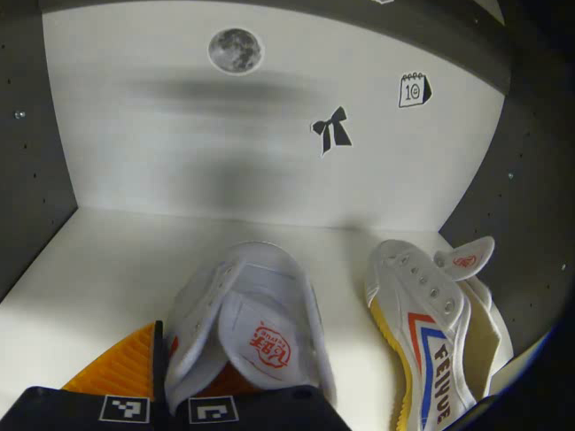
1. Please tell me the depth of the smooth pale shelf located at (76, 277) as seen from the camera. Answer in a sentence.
The distance from the camera to the smooth pale shelf located at (76, 277) is 17 centimetres.
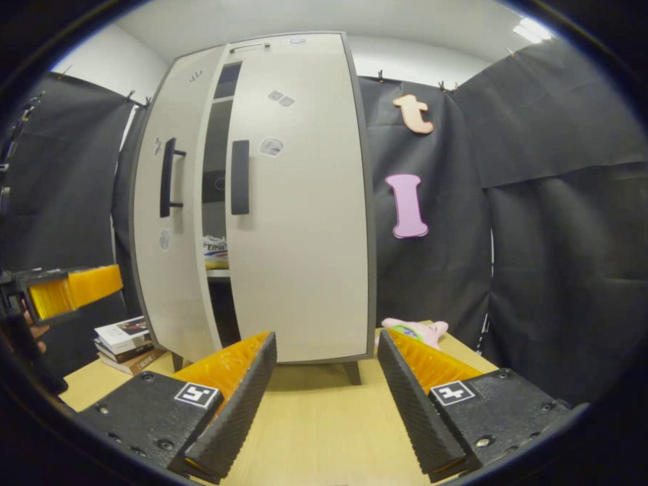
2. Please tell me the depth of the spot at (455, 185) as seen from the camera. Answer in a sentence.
The distance from the camera to the spot at (455, 185) is 92 centimetres.
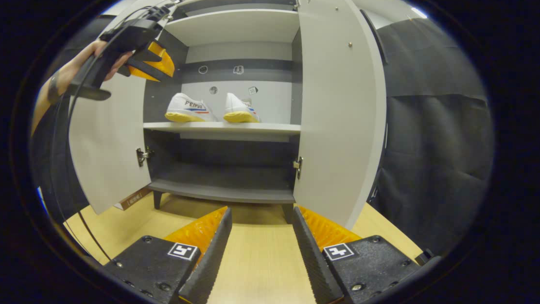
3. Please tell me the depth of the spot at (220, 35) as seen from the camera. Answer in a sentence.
The distance from the camera to the spot at (220, 35) is 45 centimetres.
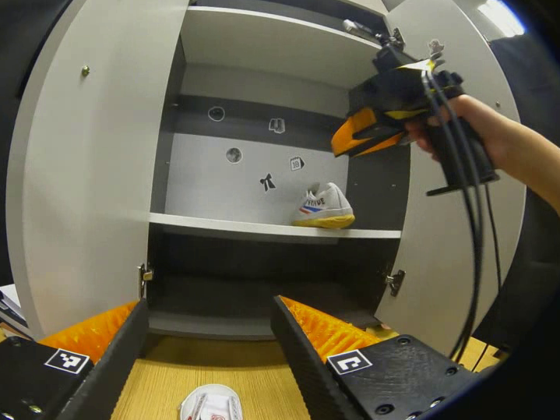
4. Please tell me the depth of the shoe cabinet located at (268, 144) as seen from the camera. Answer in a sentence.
The distance from the camera to the shoe cabinet located at (268, 144) is 58 centimetres.
